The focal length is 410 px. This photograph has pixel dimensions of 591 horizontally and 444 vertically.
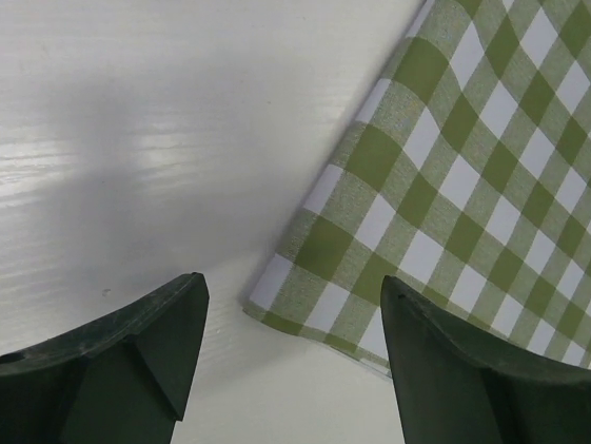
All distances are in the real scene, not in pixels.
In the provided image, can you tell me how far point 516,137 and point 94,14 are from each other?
0.737 feet

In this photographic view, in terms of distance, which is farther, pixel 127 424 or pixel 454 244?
pixel 454 244

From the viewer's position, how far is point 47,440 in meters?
0.061

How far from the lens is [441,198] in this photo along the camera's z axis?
22.8 centimetres

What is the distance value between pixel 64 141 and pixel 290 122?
0.091 metres

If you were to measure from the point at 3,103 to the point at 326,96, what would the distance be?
127 mm

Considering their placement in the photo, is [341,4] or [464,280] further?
[464,280]

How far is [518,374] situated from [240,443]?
0.604 feet

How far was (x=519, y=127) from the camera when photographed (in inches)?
9.51

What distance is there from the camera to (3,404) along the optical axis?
51 millimetres

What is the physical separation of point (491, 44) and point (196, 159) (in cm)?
17.1

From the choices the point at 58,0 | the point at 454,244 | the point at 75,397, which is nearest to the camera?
the point at 75,397

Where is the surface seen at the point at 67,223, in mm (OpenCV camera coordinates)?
(-89, 1, 160)

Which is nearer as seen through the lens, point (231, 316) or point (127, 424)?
point (127, 424)

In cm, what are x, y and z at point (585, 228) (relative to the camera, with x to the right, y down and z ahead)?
(20.1, 0.4, 27.8)

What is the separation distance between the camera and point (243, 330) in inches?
7.76

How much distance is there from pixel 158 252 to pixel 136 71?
73 mm

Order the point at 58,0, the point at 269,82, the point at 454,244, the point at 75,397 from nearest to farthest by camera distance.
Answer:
the point at 75,397 → the point at 58,0 → the point at 269,82 → the point at 454,244

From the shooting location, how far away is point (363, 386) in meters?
0.233

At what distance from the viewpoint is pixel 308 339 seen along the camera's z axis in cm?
21.3

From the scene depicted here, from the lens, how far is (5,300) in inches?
6.12

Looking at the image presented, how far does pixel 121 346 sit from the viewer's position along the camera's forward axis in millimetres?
83

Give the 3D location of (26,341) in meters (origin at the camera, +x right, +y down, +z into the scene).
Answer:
(-0.106, 0.047, 0.160)
